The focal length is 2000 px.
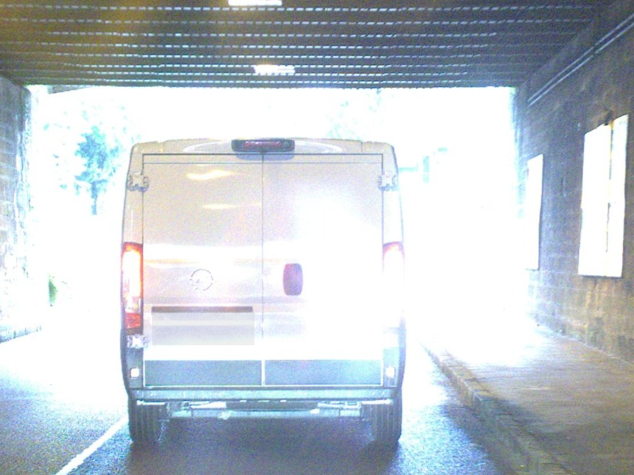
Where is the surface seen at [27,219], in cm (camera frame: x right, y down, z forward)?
(-488, -29, 3396)

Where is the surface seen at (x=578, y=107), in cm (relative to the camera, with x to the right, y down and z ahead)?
(384, -190, 2939)

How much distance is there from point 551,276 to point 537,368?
39.6 feet

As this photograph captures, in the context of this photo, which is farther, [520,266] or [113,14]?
[520,266]

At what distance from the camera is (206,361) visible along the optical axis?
13.6 meters

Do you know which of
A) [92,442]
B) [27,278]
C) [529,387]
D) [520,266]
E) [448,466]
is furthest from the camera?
[520,266]

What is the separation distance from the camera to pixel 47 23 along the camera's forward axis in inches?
1121

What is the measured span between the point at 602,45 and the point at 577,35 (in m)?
3.60

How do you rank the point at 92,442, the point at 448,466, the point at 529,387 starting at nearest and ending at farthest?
the point at 448,466, the point at 92,442, the point at 529,387

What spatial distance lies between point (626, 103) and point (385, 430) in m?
10.6

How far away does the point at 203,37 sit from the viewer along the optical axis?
29840mm

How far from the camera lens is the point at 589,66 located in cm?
2711

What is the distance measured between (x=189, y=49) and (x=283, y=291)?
1806cm

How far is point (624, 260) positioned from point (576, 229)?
5.38 metres

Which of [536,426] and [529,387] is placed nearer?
[536,426]

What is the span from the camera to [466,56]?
32.8 meters

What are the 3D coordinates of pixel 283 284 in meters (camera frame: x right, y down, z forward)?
(-0.23, 0.32, 13.64)

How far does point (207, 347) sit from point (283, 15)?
13.7m

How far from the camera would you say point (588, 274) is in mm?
27026

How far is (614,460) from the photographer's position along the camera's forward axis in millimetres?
12138

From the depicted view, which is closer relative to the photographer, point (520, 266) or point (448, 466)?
point (448, 466)

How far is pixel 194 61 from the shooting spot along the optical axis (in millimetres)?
32900

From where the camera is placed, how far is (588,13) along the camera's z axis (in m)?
26.9
